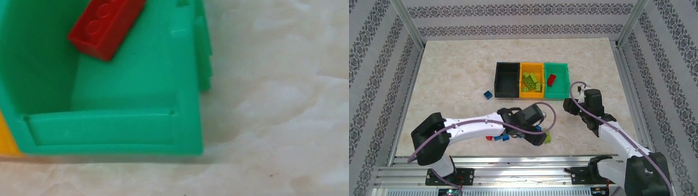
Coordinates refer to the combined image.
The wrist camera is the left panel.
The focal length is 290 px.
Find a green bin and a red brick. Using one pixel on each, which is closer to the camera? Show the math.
Green bin: pixel (101, 130), depth ~ 16.6 cm
Red brick: pixel (108, 16), depth ~ 21.5 cm
Depths: 16.6 < 21.5
Answer: green bin
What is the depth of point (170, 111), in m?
0.151
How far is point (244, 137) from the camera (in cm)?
17.8
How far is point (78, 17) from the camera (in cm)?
23.6
